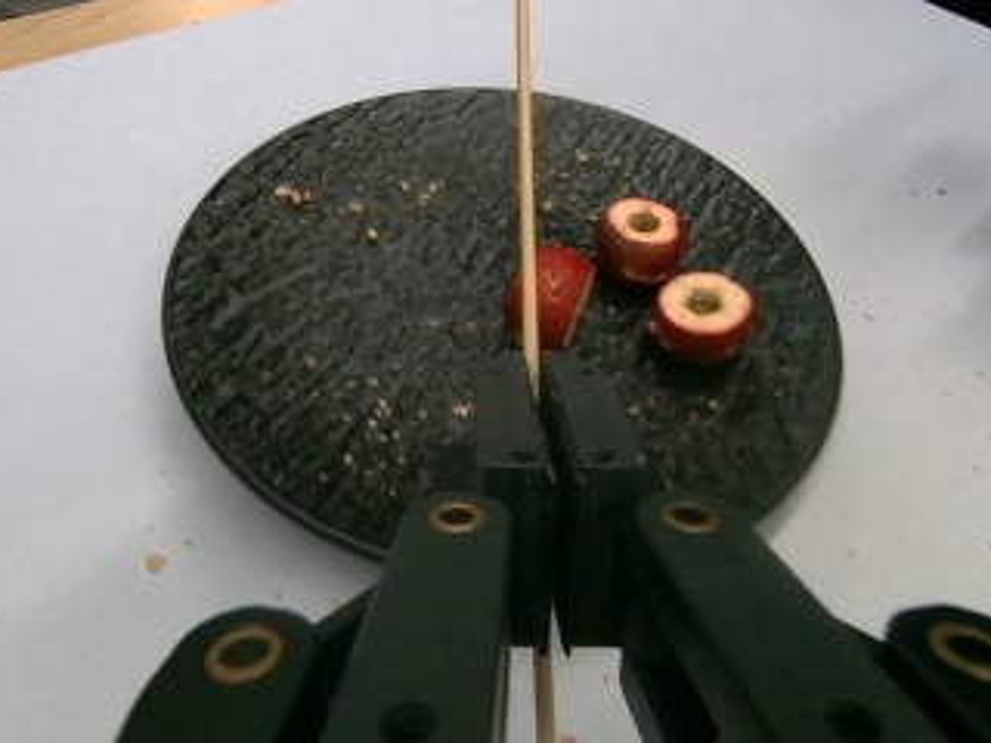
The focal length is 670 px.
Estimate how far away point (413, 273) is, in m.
0.23
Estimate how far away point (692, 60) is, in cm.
35.6
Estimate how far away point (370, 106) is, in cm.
26.2
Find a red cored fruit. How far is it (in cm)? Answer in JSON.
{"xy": [704, 314], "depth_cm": 20.8}
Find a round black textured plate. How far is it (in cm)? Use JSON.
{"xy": [342, 267], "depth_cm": 22.3}
